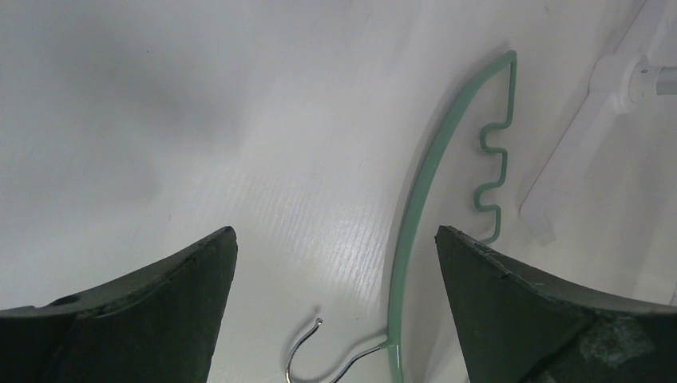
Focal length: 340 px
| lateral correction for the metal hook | right |
